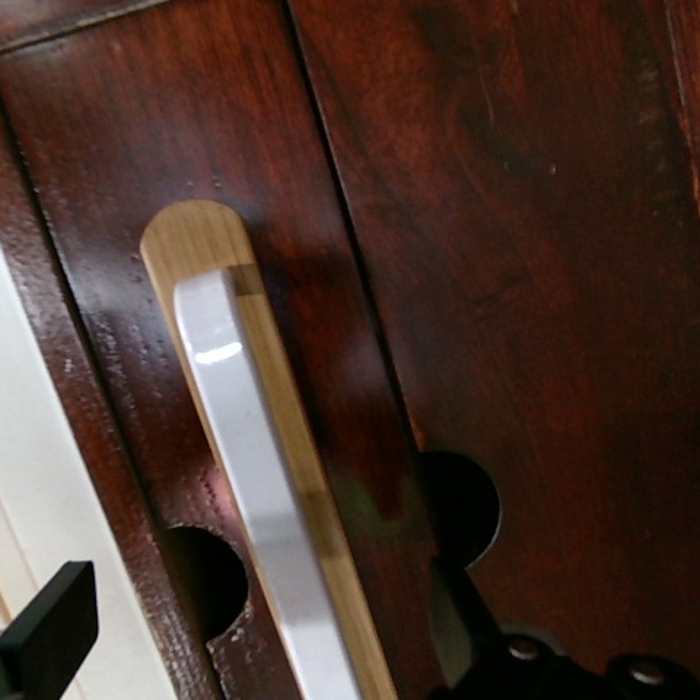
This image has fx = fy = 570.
Which side should the gripper move toward to decrease its distance from the wood strip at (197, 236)?
left

Tell me which way the white handle should move sideways to be centred in the frame.
right

